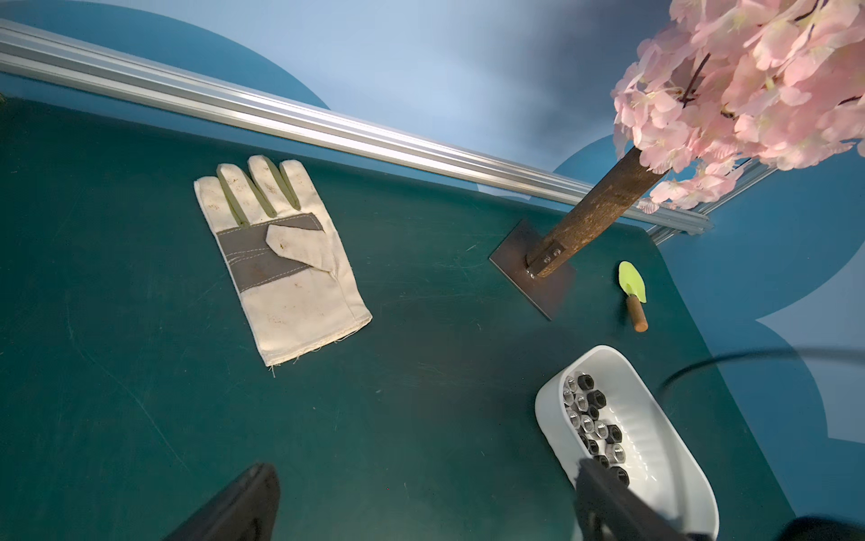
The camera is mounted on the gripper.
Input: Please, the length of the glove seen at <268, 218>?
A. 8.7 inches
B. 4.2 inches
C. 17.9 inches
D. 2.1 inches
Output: A.
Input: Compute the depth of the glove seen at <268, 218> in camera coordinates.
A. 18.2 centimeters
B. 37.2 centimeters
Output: B.
